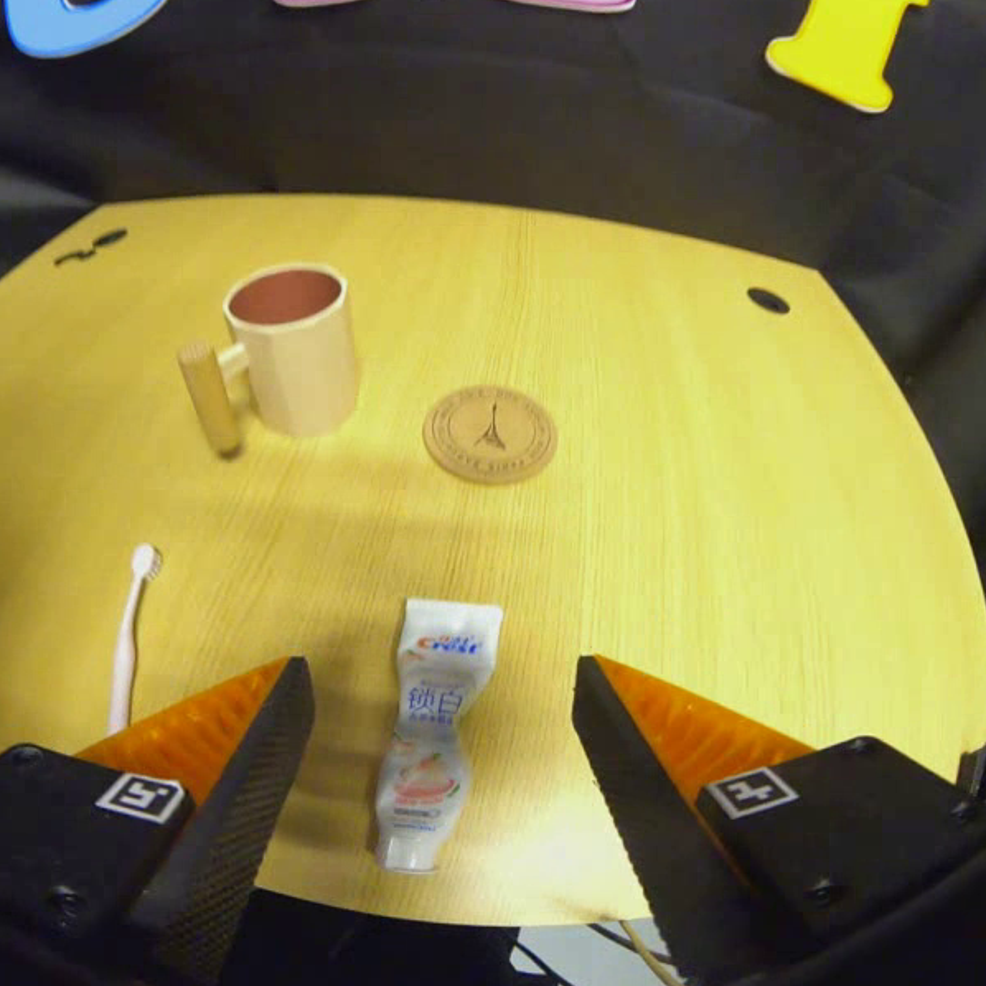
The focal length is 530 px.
The round coaster located at <488, 426> from the toothbrush located at <144, 553>, distance? -> 23.6 cm
Am I right that the round coaster is wider than 22 cm? -> No
How far is the toothpaste located at <452, 632> to the cup located at <312, 388>? -> 18.3 cm
what depth is the toothbrush at -> 26.8 cm
